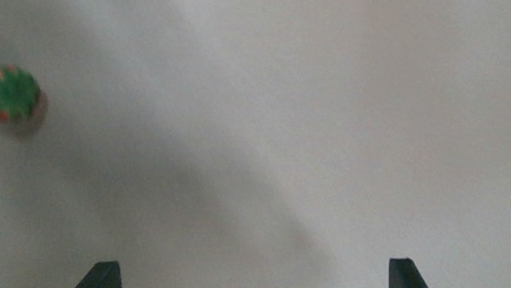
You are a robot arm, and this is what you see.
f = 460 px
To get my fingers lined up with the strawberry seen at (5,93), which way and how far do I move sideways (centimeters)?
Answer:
13.9 centimeters left, more or less.
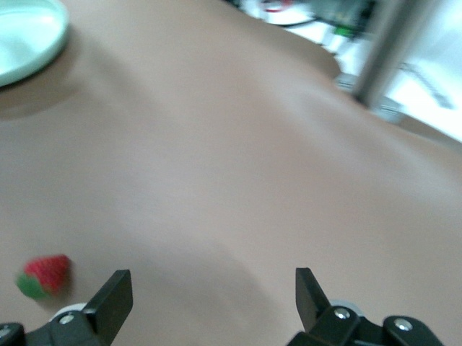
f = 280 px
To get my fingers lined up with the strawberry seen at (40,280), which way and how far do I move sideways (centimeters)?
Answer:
13.4 centimeters left, more or less.
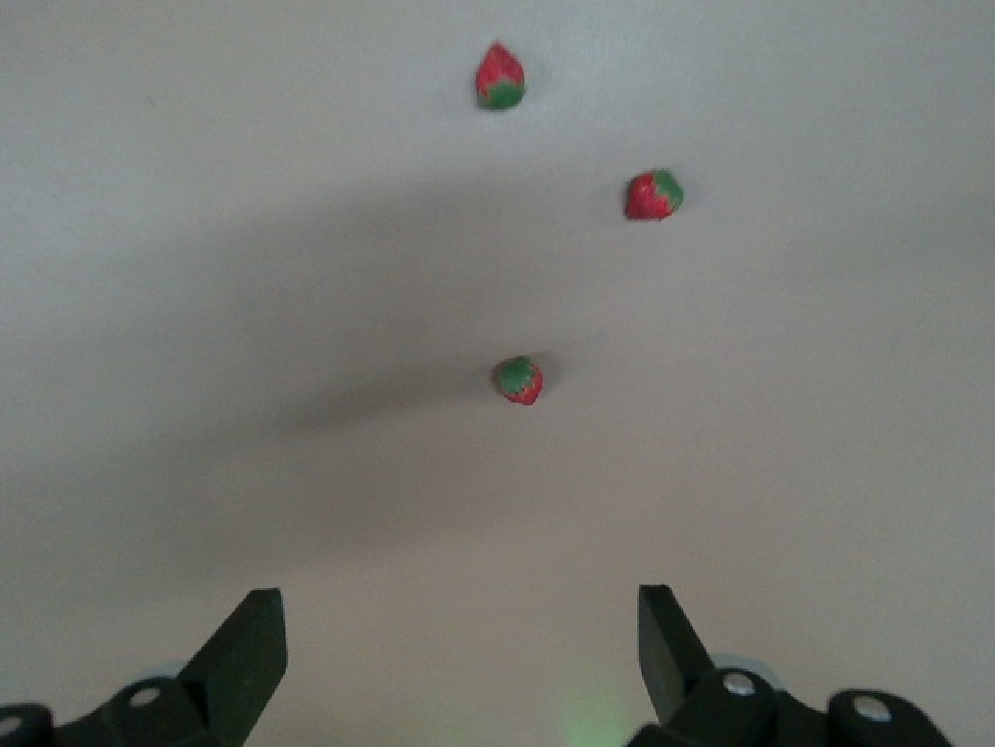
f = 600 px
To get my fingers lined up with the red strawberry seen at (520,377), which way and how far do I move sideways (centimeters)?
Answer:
2.7 centimeters right, more or less.
